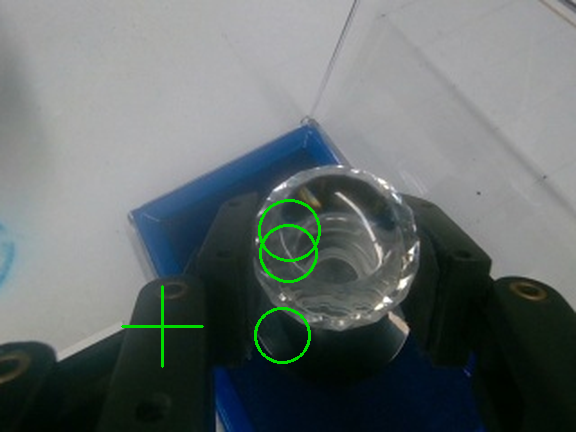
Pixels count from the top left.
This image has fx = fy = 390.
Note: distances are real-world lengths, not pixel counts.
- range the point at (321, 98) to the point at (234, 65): 5 cm
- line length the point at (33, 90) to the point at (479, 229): 23 cm
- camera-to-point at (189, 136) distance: 19 cm
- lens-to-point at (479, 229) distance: 16 cm
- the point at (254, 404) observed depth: 13 cm
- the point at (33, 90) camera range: 21 cm
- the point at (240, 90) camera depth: 20 cm
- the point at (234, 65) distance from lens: 21 cm
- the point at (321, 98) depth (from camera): 19 cm
